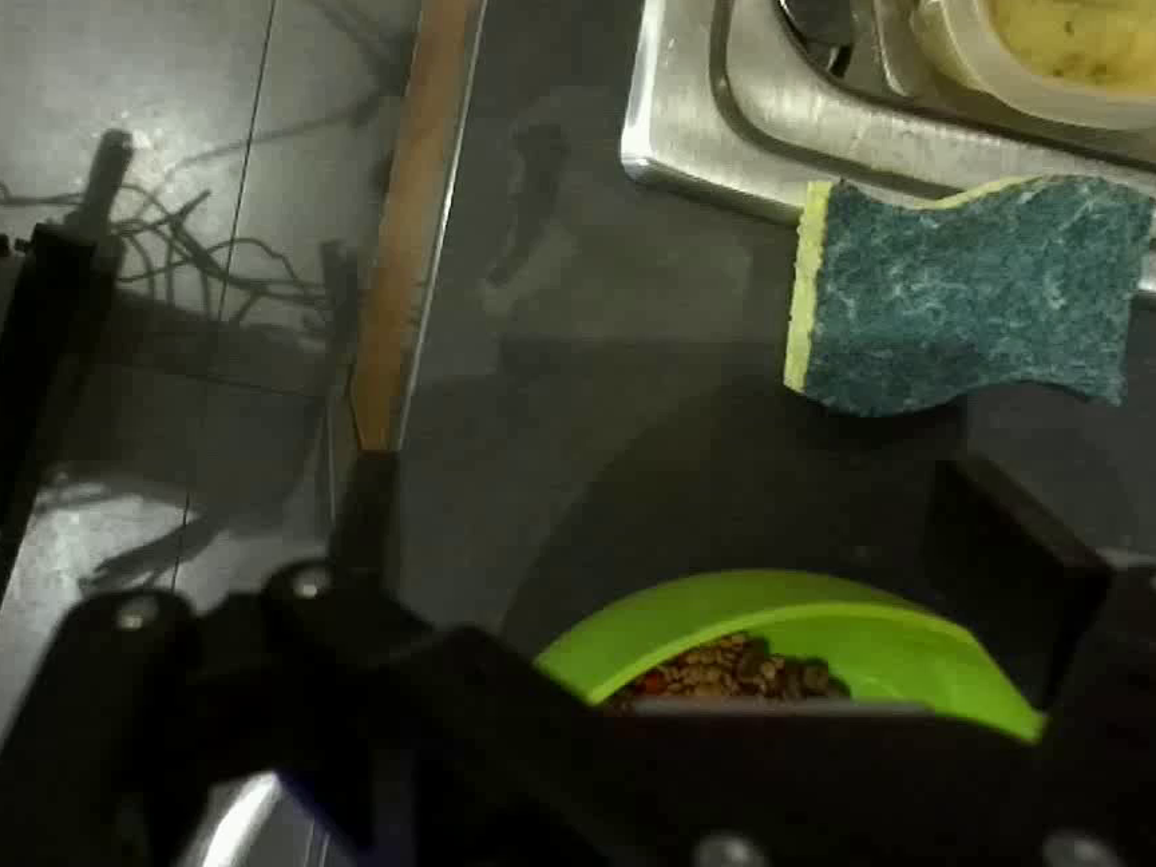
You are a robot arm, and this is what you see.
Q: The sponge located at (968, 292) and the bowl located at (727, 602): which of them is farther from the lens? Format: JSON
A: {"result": "sponge"}
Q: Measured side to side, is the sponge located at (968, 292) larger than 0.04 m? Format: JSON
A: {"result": true}
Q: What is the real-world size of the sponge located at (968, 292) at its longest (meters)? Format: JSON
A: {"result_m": 0.111}
